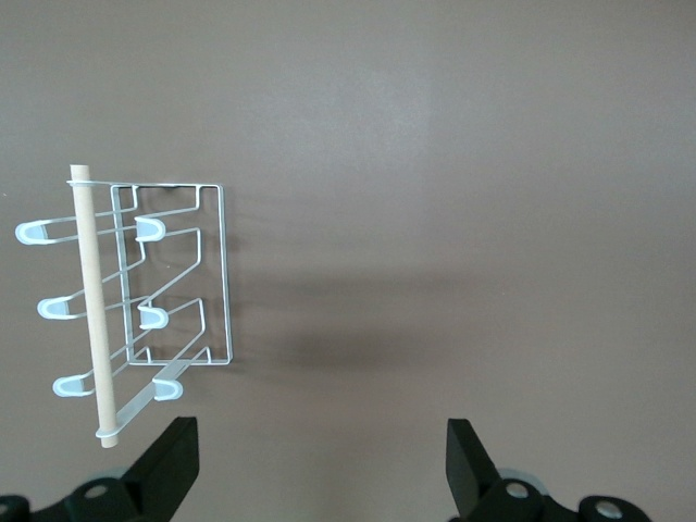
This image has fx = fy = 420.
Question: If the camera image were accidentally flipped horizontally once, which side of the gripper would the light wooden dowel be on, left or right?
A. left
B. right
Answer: B. right

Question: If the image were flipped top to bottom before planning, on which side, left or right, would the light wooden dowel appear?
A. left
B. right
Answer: A. left

